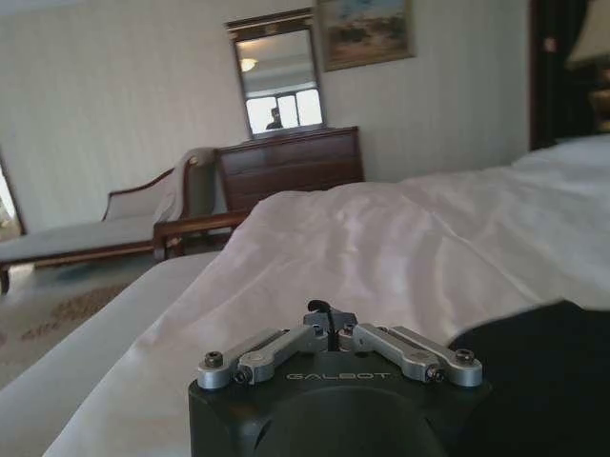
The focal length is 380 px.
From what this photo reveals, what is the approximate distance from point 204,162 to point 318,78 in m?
1.27

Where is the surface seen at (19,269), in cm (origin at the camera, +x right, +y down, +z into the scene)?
(-281.9, 35.8, 365.9)

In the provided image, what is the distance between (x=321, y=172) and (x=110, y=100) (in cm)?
204.6

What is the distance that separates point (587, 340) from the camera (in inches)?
12.38

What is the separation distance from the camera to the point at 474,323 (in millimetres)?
385

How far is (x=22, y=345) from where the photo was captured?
1.98m

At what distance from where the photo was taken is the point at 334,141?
293.6 centimetres

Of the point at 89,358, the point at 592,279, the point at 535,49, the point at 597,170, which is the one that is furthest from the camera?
the point at 535,49

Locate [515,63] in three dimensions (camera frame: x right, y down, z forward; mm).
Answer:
(1806, -1478, 3236)

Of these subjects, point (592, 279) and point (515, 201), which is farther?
point (515, 201)

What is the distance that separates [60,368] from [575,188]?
1244 millimetres

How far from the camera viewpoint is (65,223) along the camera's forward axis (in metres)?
3.62

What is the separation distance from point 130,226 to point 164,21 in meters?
1.78

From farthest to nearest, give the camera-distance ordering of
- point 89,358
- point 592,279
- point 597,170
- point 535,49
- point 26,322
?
point 535,49, point 26,322, point 597,170, point 89,358, point 592,279

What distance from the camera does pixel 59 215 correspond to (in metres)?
3.60

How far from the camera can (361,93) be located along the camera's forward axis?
3317 mm

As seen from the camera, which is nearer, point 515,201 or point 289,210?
point 515,201

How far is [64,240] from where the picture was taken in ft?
9.65

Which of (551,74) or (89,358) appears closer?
(89,358)

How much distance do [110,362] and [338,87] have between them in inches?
119.76

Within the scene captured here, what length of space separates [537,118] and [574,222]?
3109mm

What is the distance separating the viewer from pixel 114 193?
11.368 ft

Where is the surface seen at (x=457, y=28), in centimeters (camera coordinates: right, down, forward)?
(128.6, -175.1, 317.8)
